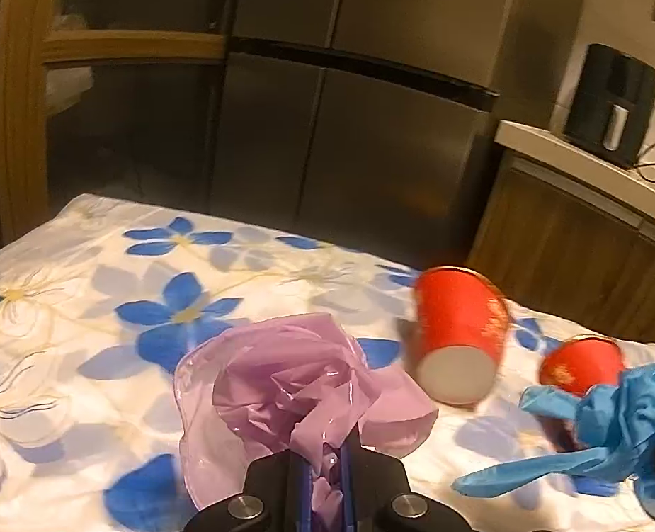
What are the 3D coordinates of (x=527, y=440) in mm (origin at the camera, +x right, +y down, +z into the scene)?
(132, 110, 248)

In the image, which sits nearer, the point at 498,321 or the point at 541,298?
the point at 498,321

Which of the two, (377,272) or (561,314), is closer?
(377,272)

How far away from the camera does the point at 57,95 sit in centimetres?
82.0

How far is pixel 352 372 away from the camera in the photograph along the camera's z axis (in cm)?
12.4

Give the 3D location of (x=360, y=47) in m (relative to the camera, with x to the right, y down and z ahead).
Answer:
(0.067, -0.447, 0.814)

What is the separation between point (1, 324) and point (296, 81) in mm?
852

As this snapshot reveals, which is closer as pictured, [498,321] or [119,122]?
[498,321]

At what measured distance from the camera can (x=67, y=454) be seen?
168 millimetres

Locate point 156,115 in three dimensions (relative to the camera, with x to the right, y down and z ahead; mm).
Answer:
(-466, -427, 1099)

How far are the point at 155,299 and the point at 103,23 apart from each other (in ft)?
3.06

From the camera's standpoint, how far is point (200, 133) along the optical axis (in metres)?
1.23

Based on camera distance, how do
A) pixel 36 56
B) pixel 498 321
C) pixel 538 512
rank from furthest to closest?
pixel 36 56 → pixel 498 321 → pixel 538 512

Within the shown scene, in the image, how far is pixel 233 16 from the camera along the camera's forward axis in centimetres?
101.9

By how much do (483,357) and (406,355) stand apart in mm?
68

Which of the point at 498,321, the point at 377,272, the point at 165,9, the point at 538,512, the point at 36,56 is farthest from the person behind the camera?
the point at 165,9

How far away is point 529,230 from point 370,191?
0.34 metres

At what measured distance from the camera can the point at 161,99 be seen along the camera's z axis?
1.08 m

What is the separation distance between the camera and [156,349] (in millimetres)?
251

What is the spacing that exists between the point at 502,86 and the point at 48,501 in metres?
0.88

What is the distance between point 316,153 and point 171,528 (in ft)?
2.89

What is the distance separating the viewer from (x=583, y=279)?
78.3 centimetres

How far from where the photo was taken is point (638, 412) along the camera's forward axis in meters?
0.13
